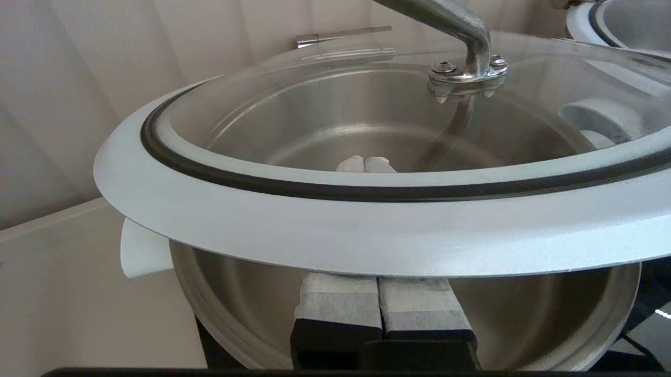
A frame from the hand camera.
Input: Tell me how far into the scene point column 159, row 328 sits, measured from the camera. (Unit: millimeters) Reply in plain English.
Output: Measured from the camera, point column 159, row 328 is 301 millimeters away.
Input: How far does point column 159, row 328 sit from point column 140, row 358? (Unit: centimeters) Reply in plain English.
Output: Measured in 3D, the distance from point column 140, row 358 to point column 159, row 328 is 2.7 centimeters.
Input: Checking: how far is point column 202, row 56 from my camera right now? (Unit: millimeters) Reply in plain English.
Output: Point column 202, row 56 sits 375 millimeters from the camera.
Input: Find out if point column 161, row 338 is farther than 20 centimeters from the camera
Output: yep
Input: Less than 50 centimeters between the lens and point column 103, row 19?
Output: yep
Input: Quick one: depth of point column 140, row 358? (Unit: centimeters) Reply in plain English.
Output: The distance from the camera to point column 140, row 358 is 28.3 centimeters.
